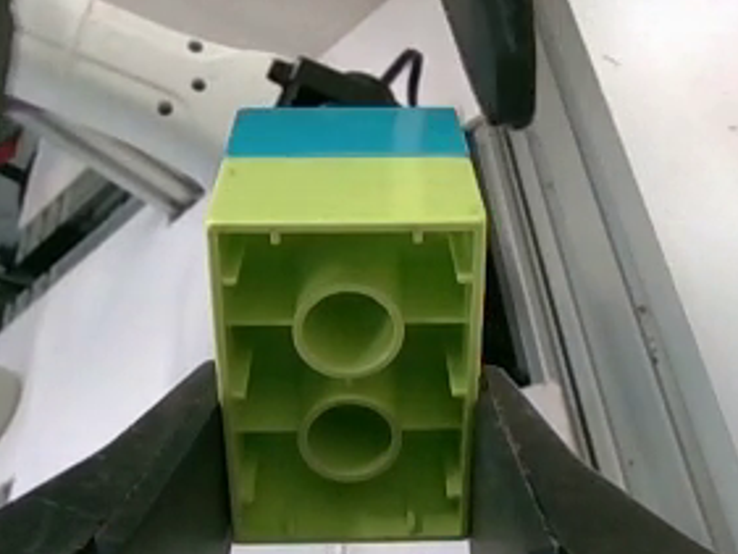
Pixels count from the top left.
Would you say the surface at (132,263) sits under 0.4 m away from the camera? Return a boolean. false
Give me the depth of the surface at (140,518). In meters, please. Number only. 0.091
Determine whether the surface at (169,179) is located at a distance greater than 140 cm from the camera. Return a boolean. false
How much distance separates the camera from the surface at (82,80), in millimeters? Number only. 481
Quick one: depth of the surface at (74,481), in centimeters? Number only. 9.9
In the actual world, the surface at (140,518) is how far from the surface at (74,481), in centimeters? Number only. 1.2
